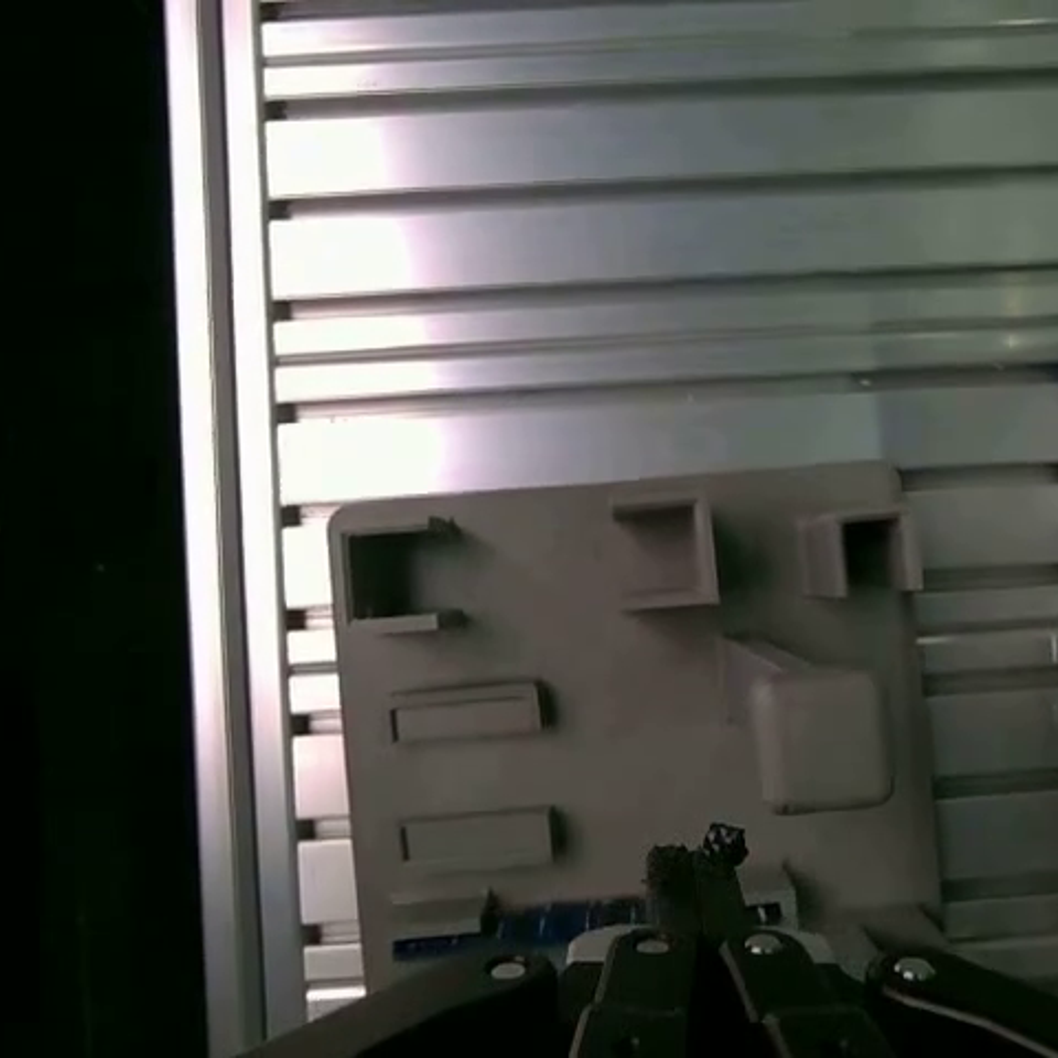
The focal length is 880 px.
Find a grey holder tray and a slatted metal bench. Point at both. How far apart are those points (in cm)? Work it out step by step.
Grey holder tray: at (598, 664), depth ≈ 32.6 cm
Slatted metal bench: at (662, 289), depth ≈ 33.8 cm
Difference in the image plane ≈ 14.5 cm
Depth difference = 33.8 - 32.6 = 1.2 cm
Distance = √(difference in the image plane² + depth difference²) = √(14.5² + 1.2²) = 14.5 cm
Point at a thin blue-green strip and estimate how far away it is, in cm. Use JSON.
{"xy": [565, 920], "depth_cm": 31.3}
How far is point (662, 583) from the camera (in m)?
0.326
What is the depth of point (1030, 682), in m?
0.339
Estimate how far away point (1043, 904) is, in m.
0.334
